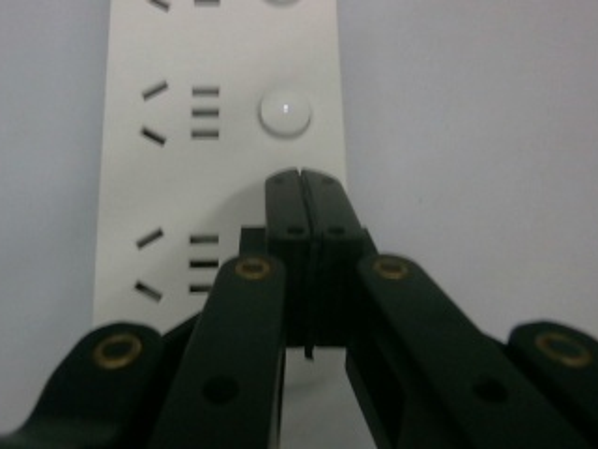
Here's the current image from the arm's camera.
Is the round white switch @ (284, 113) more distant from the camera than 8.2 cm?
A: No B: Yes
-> B: Yes
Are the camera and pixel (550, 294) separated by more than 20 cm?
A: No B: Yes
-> A: No
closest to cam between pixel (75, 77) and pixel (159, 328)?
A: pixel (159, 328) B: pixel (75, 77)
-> A: pixel (159, 328)
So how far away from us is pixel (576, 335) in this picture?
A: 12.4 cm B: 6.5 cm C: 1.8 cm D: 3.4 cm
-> B: 6.5 cm
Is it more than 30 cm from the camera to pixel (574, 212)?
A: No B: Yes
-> A: No
